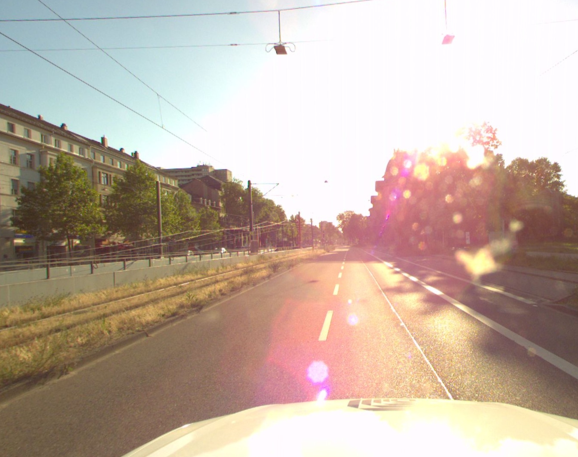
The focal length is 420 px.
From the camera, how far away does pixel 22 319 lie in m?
10.3

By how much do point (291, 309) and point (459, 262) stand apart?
17503 mm

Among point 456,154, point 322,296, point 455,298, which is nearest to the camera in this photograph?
point 455,298

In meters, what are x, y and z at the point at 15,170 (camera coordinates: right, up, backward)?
(-29.79, 6.35, -55.42)

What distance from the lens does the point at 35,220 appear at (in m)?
49.0

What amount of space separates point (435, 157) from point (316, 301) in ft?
165

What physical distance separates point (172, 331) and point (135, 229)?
203 ft

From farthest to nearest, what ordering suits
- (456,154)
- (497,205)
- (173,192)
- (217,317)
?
(173,192) → (456,154) → (497,205) → (217,317)

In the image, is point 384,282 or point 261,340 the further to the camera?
point 384,282

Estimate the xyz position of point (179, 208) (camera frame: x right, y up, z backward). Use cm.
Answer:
(-1814, 341, -8037)

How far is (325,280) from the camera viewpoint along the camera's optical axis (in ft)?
55.2

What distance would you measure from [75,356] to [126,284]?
403 inches

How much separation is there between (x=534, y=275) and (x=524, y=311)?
25.6 ft

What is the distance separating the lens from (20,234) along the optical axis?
55316 millimetres

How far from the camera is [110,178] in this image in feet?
238

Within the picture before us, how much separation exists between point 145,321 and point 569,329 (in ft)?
24.7

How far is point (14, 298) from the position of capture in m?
12.0

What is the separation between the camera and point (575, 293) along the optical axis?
356 inches

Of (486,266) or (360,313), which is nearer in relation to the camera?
(360,313)

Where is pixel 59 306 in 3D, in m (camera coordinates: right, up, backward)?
(-5.55, -1.97, -11.99)

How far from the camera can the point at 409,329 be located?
693cm

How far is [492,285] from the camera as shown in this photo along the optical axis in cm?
1262
